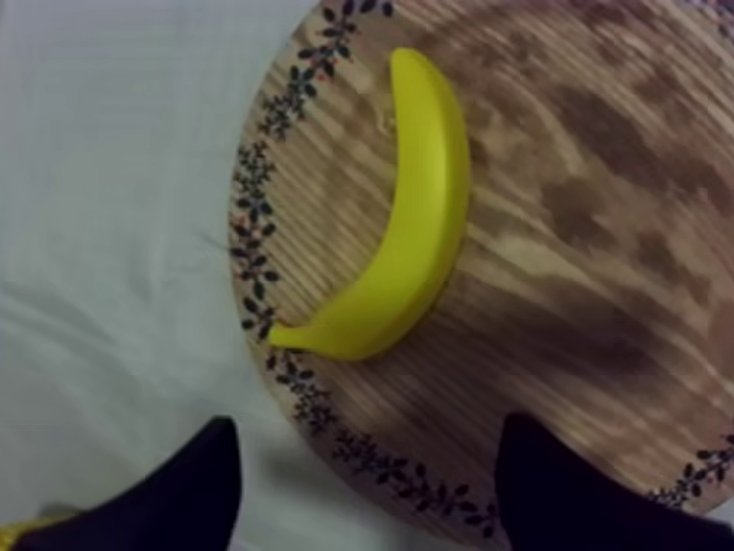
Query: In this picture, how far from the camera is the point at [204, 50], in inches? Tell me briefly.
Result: The point at [204, 50] has a depth from the camera of 12.1 in.
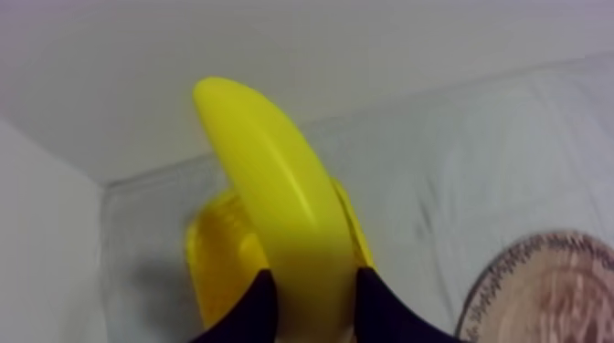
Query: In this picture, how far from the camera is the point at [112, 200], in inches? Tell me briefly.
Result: The point at [112, 200] has a depth from the camera of 21.8 in.
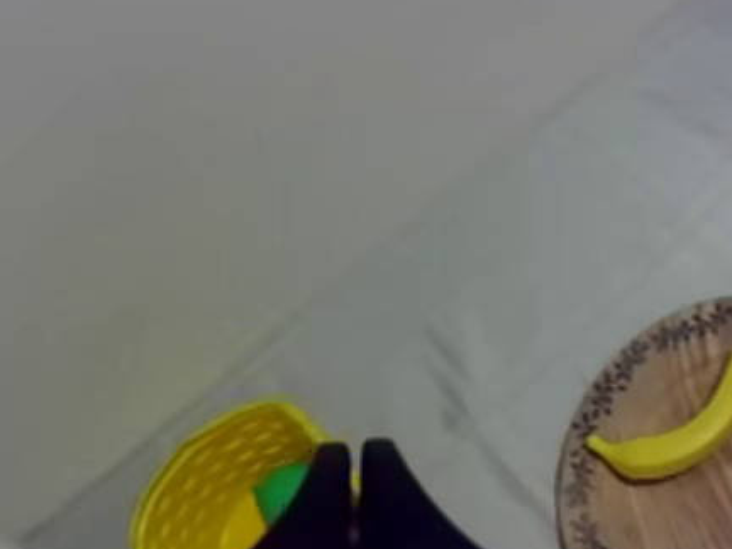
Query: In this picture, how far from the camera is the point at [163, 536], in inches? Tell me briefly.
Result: The point at [163, 536] has a depth from the camera of 19.7 in.
